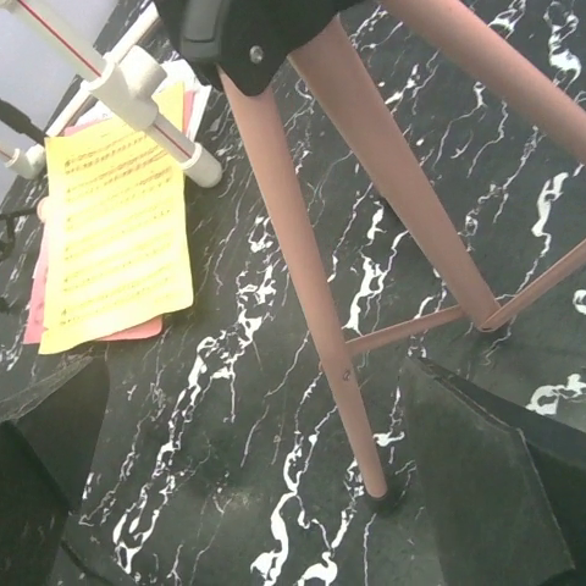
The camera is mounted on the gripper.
1. If the picture stays fixed, which way must the frame move to put the pink page in the centre, left or right?
left
2. Moving sideways at a steady speed, the pink page would exit the picture slowest by heading which way, right or left?
right
